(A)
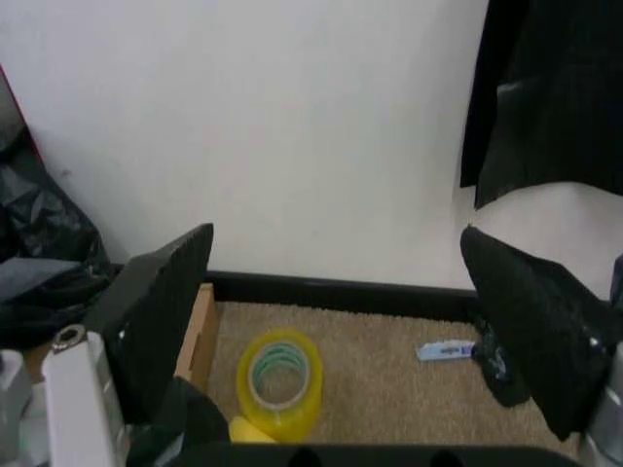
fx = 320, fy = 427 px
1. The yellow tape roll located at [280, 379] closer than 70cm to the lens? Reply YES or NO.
YES
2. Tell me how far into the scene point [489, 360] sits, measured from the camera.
Approximately 49.4cm
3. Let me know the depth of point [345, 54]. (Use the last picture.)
Approximately 37.7cm
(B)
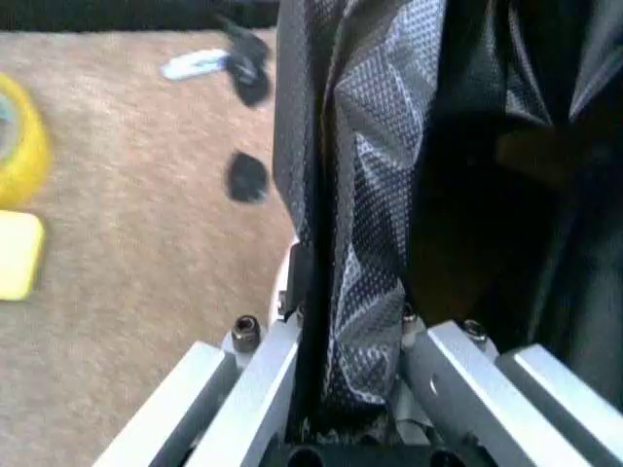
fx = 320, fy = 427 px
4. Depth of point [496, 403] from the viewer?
Approximately 6.8cm
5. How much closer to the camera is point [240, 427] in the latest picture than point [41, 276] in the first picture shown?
35.9cm
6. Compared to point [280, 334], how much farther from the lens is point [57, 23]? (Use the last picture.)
Approximately 33.8cm
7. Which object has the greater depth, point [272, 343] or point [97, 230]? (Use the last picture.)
Point [97, 230]
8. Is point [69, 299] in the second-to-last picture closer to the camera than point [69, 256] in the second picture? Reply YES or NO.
NO
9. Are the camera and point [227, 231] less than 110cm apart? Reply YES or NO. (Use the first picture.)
YES
